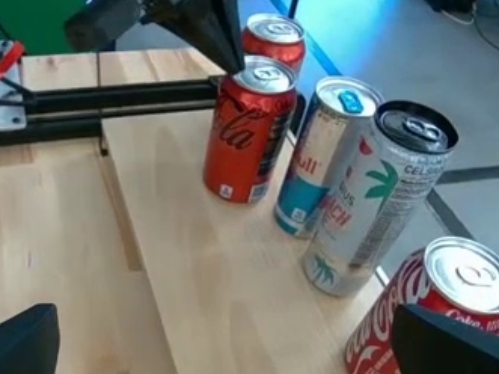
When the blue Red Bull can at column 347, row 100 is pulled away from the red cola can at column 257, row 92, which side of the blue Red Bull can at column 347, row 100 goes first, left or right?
right

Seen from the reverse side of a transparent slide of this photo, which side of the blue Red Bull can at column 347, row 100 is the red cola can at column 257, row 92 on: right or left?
right

